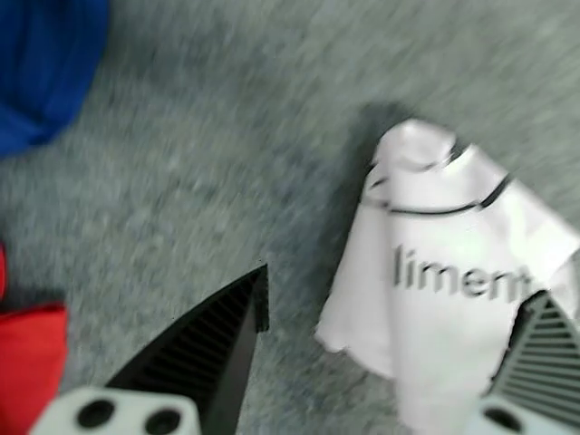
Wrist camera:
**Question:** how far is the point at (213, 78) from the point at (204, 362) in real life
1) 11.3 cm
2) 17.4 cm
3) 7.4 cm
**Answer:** 2)

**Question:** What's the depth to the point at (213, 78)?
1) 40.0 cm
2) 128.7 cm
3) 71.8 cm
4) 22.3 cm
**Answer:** 4)

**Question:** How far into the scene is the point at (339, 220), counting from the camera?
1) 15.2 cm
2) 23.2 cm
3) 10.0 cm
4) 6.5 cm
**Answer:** 2)

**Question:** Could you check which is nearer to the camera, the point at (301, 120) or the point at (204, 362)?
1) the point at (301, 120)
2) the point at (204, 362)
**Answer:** 2)

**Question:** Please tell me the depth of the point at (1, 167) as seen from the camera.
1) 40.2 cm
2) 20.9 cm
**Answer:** 2)

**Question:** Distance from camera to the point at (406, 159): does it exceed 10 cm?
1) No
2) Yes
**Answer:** 2)

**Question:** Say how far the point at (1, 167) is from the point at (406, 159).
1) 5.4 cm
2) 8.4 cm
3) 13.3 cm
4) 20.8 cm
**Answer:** 4)

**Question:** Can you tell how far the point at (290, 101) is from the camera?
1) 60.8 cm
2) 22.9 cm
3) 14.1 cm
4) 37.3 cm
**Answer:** 2)

